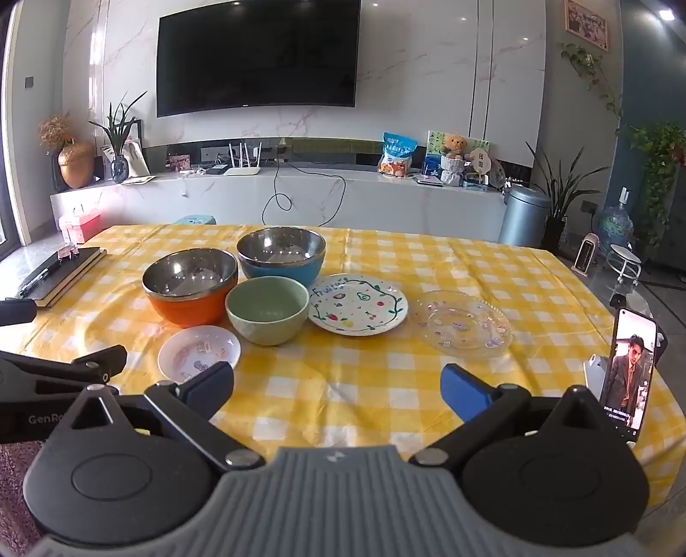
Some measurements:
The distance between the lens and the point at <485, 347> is 377 mm.
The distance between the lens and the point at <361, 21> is 1352 mm.
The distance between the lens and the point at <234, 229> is 694 mm.
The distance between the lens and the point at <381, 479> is 47 mm.
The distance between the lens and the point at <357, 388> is 328 mm.
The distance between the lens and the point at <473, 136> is 1685 mm.
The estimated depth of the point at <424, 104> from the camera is 1607 mm.
